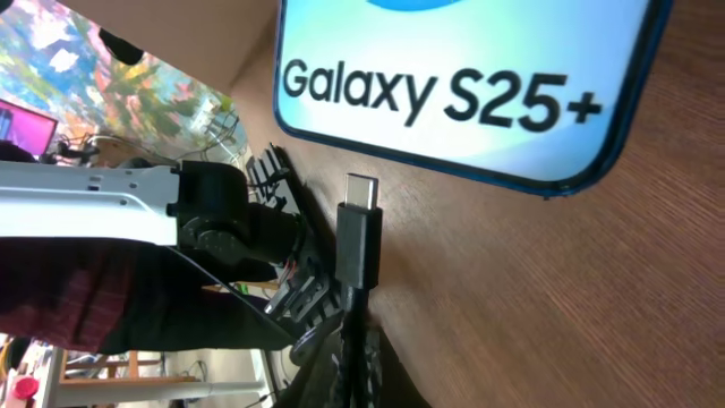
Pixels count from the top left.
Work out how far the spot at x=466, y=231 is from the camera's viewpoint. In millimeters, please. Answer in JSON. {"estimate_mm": 322}
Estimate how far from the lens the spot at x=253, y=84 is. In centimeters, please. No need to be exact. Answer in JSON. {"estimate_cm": 76}
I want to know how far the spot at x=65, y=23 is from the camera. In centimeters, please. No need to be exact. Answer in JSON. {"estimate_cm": 207}
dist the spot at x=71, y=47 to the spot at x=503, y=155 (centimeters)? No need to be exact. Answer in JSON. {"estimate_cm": 285}
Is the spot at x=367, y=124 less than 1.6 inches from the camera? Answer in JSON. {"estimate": false}
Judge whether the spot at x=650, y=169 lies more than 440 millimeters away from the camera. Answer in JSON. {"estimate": false}
